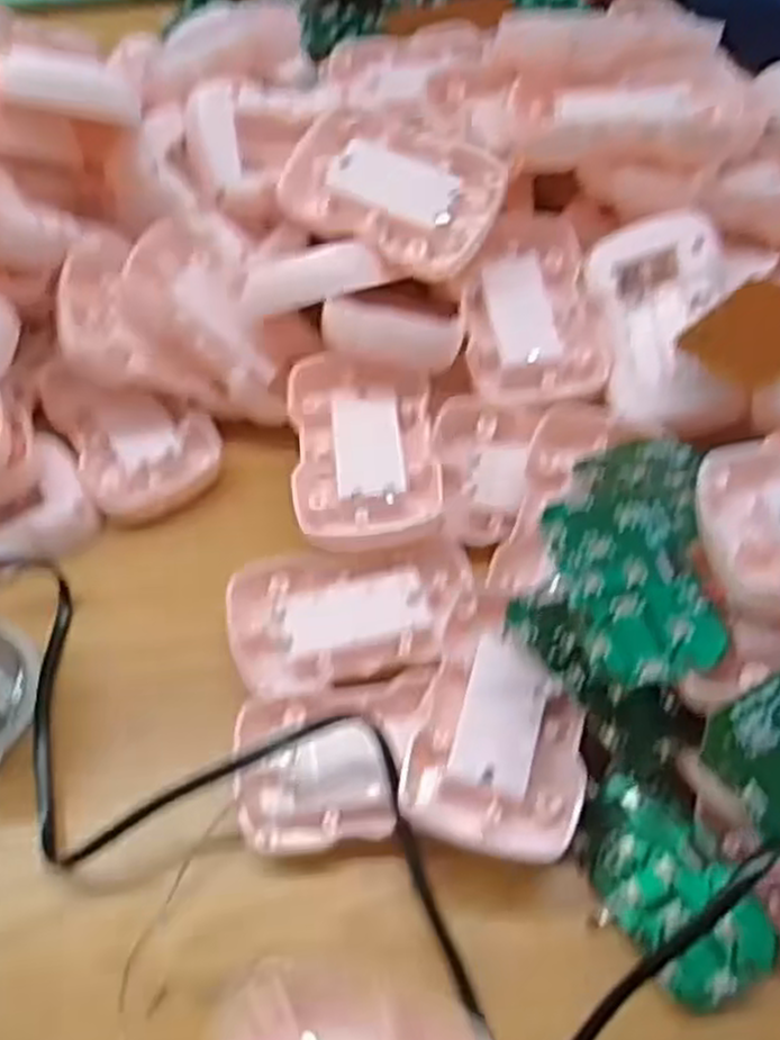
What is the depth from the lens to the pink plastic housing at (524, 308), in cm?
36.4
